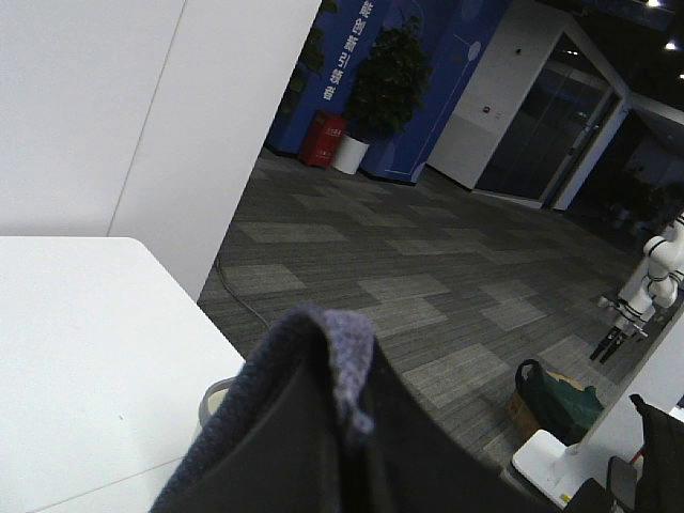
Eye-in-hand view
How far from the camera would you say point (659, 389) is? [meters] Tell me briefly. Around 1.68 m.
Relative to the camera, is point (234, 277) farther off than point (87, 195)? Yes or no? Yes.
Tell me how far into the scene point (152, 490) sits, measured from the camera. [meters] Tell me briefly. Close to 0.70 m.
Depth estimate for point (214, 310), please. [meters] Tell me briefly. Approximately 2.62 m.
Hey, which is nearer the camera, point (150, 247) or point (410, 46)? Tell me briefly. I'd say point (150, 247).
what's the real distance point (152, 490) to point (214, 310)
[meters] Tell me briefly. The distance is about 1.96 m.
